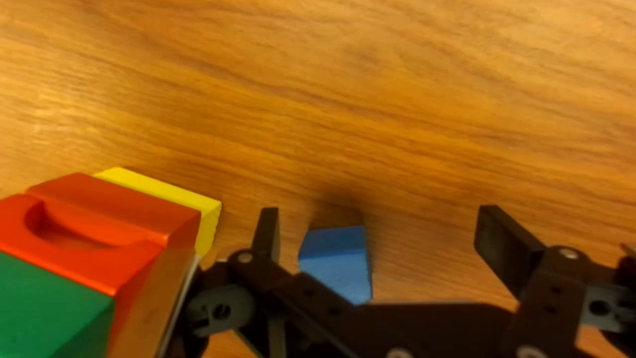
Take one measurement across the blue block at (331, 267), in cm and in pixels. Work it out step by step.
Physical span ≈ 3.0 cm
Endpoints: (301, 270), (369, 264)
Apparent span = √((369 - 301)² + (270 - 264)²) = 68 px
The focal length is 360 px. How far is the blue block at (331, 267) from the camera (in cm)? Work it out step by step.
Depth = focal length × physical span / apparent span = 360 × 3.0 / 68 = 15.9 cm
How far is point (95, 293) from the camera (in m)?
0.106
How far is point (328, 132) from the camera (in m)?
0.178
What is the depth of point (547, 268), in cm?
10.4
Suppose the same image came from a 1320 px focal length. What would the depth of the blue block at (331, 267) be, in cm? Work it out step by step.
Depth = focal length × physical span / apparent span = 1320 × 3.0 / 68 = 58.2 cm
